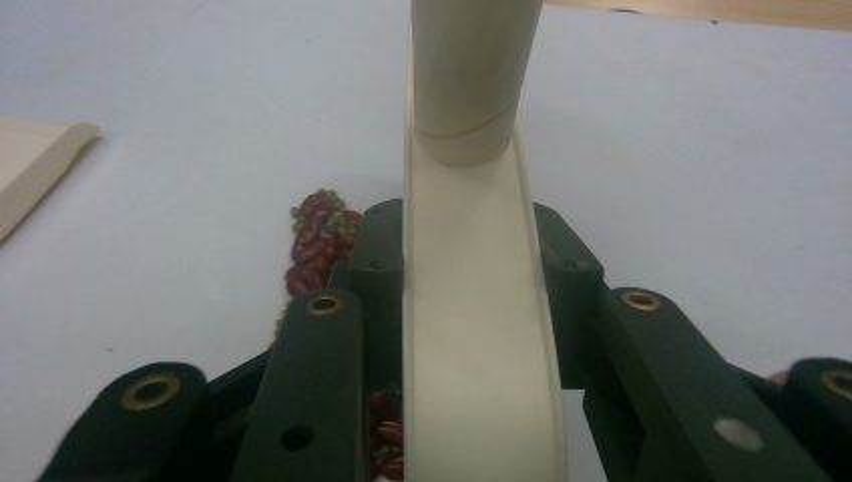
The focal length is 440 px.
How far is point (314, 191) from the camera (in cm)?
21.2
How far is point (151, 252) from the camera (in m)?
0.199
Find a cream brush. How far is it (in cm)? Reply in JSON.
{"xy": [477, 332], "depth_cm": 7.6}
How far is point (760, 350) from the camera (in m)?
0.155
